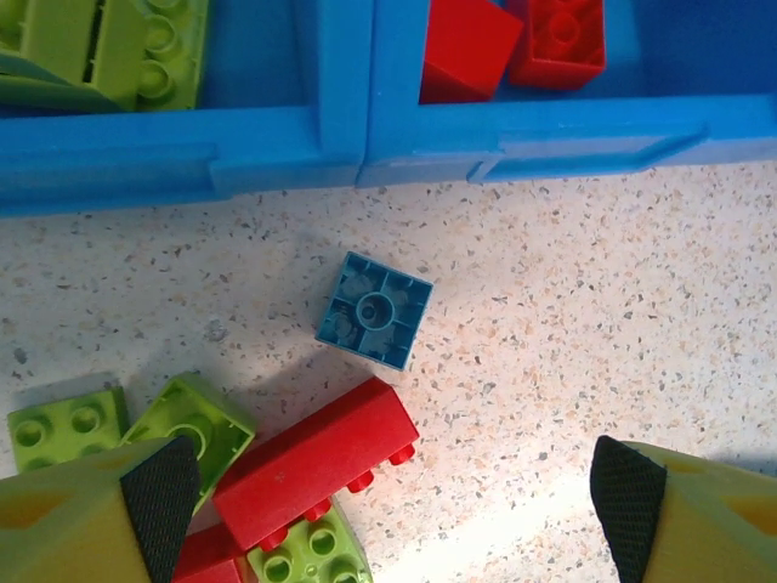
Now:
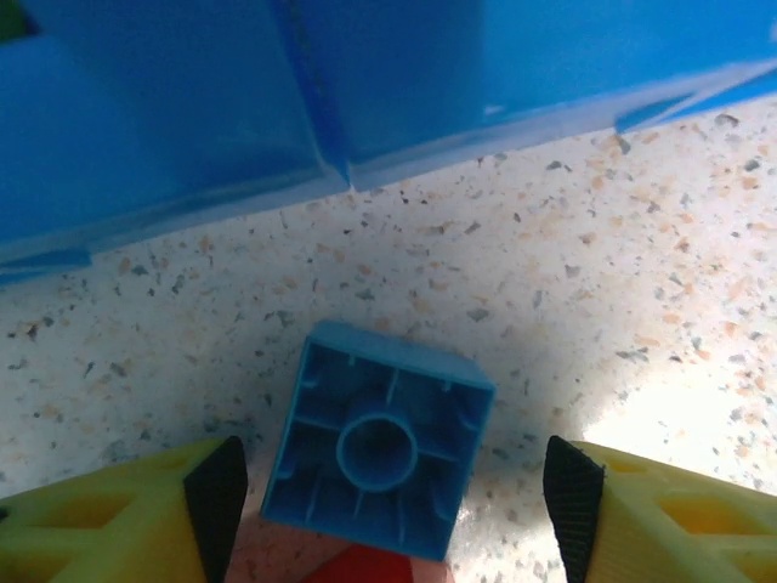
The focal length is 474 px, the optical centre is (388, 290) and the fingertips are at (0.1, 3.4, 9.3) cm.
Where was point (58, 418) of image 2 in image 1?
[183, 303]
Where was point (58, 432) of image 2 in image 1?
[181, 311]
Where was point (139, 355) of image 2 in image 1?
[237, 271]
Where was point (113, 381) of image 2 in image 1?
[219, 285]
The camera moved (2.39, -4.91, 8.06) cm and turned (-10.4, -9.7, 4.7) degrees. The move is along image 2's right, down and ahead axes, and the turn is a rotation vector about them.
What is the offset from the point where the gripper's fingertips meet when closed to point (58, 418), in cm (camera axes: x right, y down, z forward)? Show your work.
In image 1: (183, 303)
Lens distortion: small
Corrected for the turn = (183, 303) rotated by (10.4, 9.7, -4.7) degrees = (270, 231)
Parallax in x = 270 - 58 = 212 px
Pixels from centre = 270 - 388 = -118 px
Depth = (focal length * move right - pixels from centre * move ahead) / parallax = (474 * 2.39 - (-118) * 8.06) / 212 = (1132.86 - (-951.08)) / 212 = 2083.94 / 212 = 9.8 cm
Right of the camera = (x - centre x) * depth / focal length = (58 - 388) * 9.8 / 474 = -6.8 cm
Down from the camera = (y - centre y) * depth / focal length = (418 - 290) * 9.8 / 474 = 2.6 cm
From the fingertips = (right, down, depth) - fingertips = (-6.8, 2.6, 9.8) - (0.1, 3.4, 9.3) = (-6.9, -0.8, 0.5) cm
Is that point where the fingertips would close? no
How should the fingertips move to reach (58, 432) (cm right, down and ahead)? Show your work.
In image 1: (181, 311)
Lens distortion: small
Corrected for the turn = (181, 311) rotated by (10.4, 9.7, -4.7) degrees = (269, 239)
Parallax in x = 269 - 58 = 211 px
Pixels from centre = 269 - 388 = -119 px
Depth = (focal length * move right - pixels from centre * move ahead) / parallax = (474 * 2.39 - (-119) * 8.06) / 211 = (1132.86 - (-959.14)) / 211 = 2092 / 211 = 9.9 cm
Right of the camera = (x - centre x) * depth / focal length = (58 - 388) * 9.9 / 474 = -6.9 cm
Down from the camera = (y - centre y) * depth / focal length = (432 - 290) * 9.9 / 474 = 3.0 cm
From the fingertips = (right, down, depth) - fingertips = (-6.9, 3.0, 9.9) - (0.1, 3.4, 9.3) = (-7.0, -0.4, 0.6) cm
Is that point where the fingertips would close? no
